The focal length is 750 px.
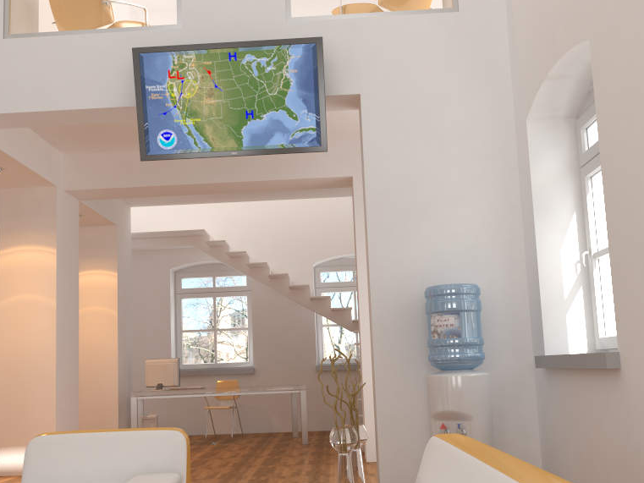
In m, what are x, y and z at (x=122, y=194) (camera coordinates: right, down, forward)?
(-2.25, -0.53, 8.40)

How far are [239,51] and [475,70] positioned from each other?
1.76 m

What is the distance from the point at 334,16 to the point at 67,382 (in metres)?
4.78

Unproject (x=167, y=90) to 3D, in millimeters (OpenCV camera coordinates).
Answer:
(-1130, -1102, 5505)

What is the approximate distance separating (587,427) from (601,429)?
8.6 inches

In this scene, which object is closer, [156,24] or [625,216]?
[625,216]

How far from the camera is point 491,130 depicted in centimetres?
560

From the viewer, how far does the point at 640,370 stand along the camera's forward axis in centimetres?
348

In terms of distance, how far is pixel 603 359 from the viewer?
3753mm

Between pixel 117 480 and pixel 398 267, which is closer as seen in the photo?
pixel 117 480

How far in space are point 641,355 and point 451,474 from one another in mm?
1259

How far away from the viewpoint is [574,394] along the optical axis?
4.44 meters

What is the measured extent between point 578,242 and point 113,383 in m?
6.71

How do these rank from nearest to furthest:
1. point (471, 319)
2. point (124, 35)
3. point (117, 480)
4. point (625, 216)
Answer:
point (625, 216) < point (117, 480) < point (471, 319) < point (124, 35)

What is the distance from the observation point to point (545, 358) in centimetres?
478

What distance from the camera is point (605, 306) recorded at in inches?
195

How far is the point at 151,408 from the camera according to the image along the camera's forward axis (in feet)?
38.0

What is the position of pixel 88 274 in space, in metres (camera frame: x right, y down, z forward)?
(-3.15, 0.45, 10.01)

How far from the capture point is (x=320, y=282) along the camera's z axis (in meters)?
12.2

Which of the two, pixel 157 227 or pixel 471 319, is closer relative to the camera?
pixel 471 319

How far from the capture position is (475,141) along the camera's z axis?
220 inches

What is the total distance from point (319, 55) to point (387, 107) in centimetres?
64

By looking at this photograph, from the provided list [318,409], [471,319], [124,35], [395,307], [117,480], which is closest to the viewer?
[117,480]
